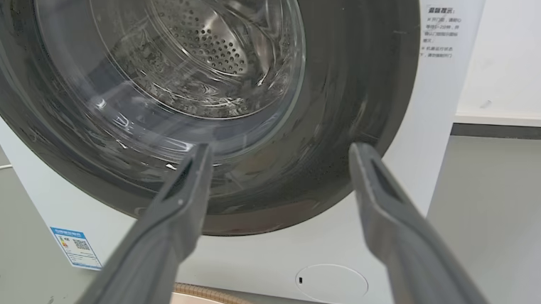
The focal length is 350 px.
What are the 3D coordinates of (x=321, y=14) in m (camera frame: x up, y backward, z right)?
(0.119, -0.298, 0.044)

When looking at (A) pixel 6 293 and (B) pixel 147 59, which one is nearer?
(B) pixel 147 59

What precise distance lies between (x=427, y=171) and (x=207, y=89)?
28.7 cm

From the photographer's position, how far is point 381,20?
0.897 ft

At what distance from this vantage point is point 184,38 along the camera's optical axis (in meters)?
0.414

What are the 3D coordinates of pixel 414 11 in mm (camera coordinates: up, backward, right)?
(108, -262, 110)

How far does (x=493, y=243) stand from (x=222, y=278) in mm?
555

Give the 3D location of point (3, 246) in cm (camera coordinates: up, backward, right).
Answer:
(-21.8, -81.4, -61.3)

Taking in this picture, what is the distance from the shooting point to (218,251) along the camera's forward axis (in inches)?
22.85

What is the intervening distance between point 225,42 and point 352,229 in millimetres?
299

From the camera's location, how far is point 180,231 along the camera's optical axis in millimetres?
88

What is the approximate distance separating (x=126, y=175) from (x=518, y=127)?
3.385 ft

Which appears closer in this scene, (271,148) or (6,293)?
(271,148)

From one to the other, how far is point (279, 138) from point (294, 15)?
0.438 ft

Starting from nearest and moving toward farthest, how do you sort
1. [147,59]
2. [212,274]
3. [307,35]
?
[307,35], [147,59], [212,274]

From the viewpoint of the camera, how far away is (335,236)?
50.6 cm

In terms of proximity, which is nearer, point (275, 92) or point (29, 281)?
point (275, 92)

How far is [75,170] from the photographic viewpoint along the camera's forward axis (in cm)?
47.8

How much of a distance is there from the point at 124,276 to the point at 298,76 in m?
0.309

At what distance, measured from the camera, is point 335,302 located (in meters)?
0.606

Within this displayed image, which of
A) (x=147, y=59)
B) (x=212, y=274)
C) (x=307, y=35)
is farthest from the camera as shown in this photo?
(x=212, y=274)

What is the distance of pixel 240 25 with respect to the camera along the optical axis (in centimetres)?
38.4

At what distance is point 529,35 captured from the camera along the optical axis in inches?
32.10
